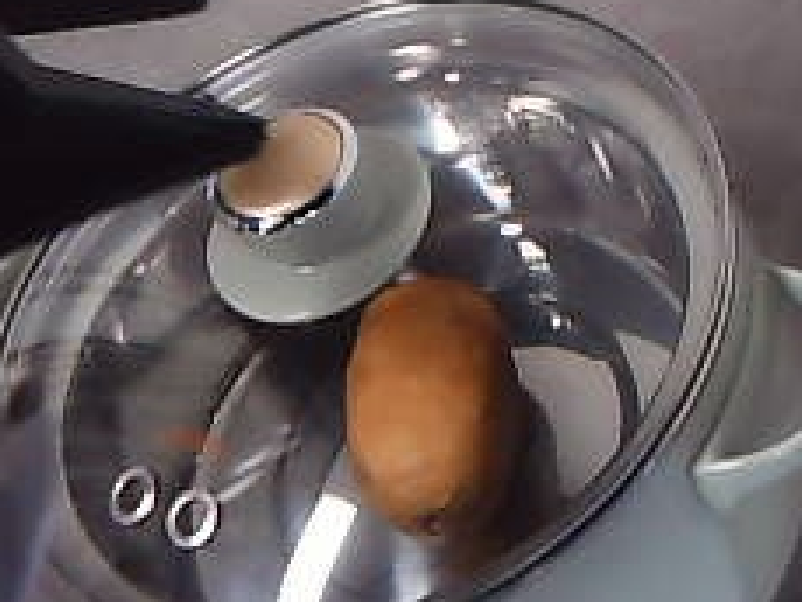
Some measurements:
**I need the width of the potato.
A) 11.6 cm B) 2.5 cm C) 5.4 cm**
C

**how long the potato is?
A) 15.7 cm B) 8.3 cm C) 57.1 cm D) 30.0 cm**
B

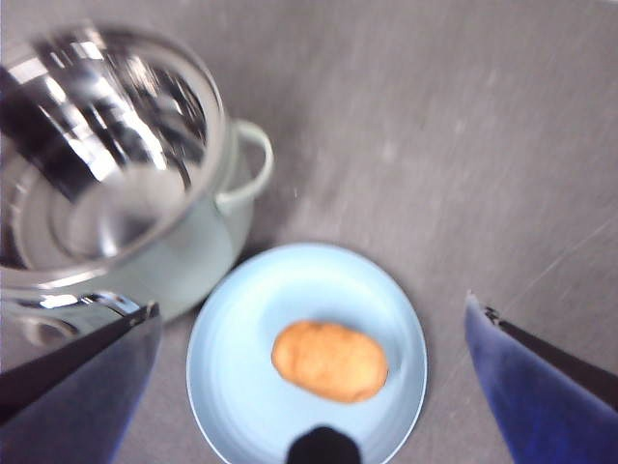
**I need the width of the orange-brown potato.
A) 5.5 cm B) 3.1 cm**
A

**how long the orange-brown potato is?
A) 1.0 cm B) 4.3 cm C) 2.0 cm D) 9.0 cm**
D

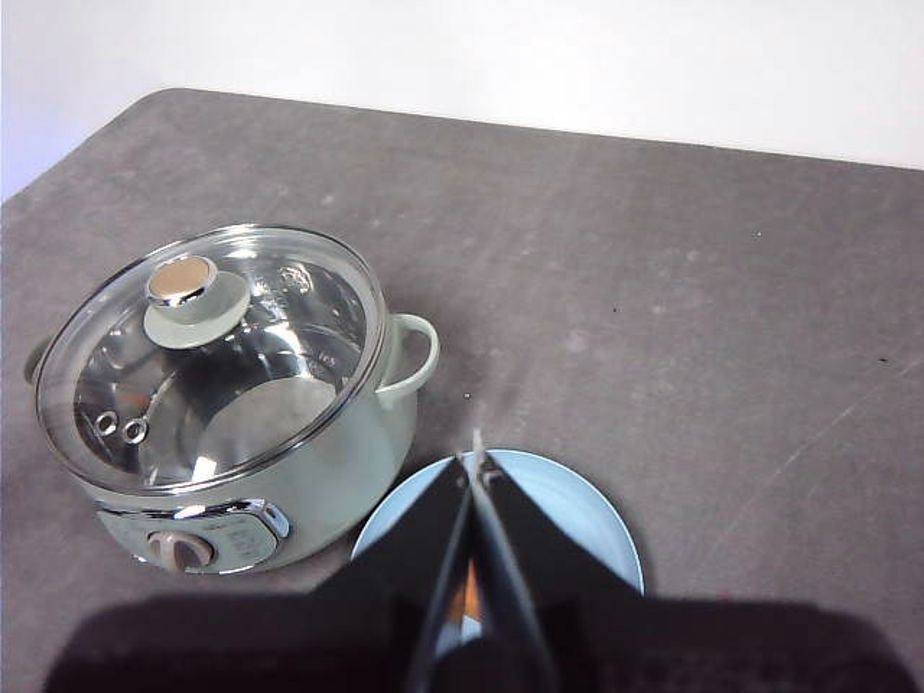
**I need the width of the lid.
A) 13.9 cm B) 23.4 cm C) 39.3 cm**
B

